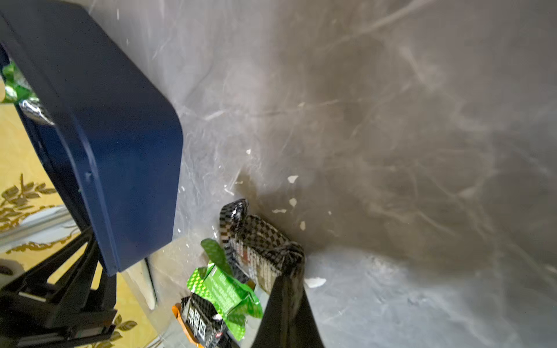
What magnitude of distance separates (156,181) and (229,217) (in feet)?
0.27

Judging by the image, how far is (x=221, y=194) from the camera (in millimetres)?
145

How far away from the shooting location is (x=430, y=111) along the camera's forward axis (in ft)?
0.21

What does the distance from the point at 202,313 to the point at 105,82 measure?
0.19m

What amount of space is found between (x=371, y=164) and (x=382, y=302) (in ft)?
0.21

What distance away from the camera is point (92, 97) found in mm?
115

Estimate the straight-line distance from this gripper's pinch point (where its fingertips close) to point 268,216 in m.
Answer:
0.04

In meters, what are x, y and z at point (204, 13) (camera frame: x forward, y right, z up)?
(0.103, -0.041, 0.079)

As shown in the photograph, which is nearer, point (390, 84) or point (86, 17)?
point (390, 84)

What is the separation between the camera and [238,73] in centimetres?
10.2

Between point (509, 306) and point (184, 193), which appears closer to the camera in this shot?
point (509, 306)

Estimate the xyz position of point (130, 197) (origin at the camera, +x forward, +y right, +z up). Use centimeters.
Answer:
(14.7, -11.3, -1.6)

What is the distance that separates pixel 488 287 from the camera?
0.07m

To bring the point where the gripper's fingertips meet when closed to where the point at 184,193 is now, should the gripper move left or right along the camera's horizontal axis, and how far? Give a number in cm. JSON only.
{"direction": "left", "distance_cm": 8.9}

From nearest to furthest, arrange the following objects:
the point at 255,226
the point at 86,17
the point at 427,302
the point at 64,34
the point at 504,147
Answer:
the point at 504,147
the point at 427,302
the point at 255,226
the point at 64,34
the point at 86,17

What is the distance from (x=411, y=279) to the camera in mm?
84

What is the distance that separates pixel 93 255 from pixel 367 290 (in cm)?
26.1

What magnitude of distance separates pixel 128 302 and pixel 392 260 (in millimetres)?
834

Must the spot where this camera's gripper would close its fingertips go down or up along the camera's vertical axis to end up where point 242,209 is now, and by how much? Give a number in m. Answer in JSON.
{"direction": "up", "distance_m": 0.030}

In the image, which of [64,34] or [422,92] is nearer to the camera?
[422,92]

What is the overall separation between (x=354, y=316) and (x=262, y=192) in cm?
8.2

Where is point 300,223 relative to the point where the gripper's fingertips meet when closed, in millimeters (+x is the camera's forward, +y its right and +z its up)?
(14, 10, 25)

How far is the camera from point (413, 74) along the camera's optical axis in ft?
0.21

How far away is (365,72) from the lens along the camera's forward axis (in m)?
0.07

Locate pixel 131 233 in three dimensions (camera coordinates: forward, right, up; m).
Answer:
(0.175, -0.135, -0.050)

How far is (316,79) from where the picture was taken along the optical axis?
0.265ft

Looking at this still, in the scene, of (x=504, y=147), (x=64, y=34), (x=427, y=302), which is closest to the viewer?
(x=504, y=147)
